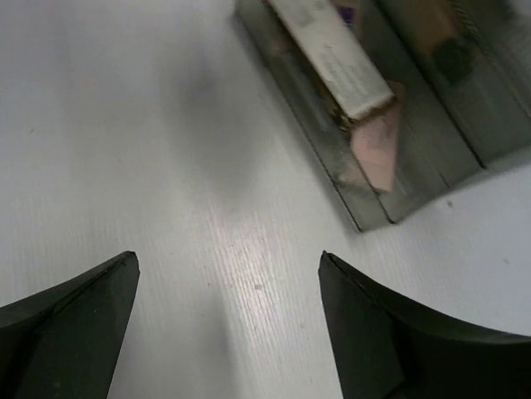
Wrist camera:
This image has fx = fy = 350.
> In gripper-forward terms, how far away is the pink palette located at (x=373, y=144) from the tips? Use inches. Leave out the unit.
6.5
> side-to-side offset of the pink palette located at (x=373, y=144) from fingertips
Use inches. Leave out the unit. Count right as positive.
4.7
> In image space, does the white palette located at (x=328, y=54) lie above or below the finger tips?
above
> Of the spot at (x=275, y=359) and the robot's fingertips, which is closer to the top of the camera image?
the robot's fingertips
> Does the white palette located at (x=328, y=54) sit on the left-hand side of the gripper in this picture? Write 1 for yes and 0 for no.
0
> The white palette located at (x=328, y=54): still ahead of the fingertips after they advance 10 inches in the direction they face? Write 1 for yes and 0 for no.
0
